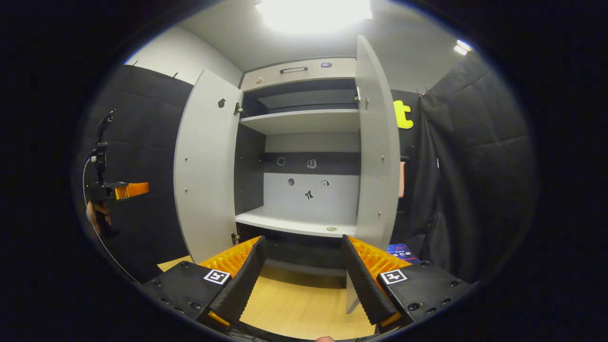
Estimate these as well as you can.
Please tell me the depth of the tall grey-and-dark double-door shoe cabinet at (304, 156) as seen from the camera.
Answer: 79.6cm
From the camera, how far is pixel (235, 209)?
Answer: 57.9cm
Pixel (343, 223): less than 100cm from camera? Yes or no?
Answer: yes
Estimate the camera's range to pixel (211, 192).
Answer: 44.4cm
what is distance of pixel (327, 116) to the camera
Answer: 50.6cm
